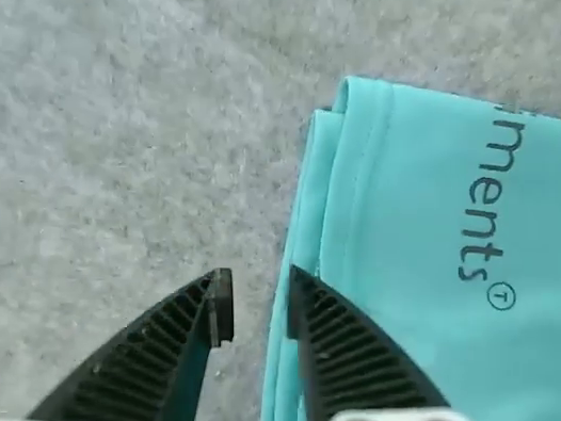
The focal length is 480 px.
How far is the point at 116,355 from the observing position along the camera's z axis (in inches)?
3.66

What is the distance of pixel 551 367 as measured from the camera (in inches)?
7.85

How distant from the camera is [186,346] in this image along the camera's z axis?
99mm

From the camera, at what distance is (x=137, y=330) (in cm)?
10.0

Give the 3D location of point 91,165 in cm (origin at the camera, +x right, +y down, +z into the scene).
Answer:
(-7.5, -1.8, 18.9)

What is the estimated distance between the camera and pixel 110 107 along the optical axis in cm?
18.7

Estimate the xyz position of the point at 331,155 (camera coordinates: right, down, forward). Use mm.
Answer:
(19, -21, 188)

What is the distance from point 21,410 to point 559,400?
21.7 cm

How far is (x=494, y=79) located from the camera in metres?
0.197

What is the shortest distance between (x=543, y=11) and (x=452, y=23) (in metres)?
0.036

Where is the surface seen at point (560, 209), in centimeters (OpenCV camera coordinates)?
(11.0, 0.0, 19.9)

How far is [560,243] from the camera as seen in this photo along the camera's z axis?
0.201 metres

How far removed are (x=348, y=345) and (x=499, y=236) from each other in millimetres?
125

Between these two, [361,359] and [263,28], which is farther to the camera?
[263,28]

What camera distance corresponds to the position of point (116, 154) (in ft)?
0.622

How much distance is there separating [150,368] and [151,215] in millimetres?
109

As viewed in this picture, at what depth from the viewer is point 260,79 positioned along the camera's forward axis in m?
0.191

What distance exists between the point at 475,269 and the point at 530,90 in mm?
74

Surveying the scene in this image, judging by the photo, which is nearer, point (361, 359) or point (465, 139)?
point (361, 359)

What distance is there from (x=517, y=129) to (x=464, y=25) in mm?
45
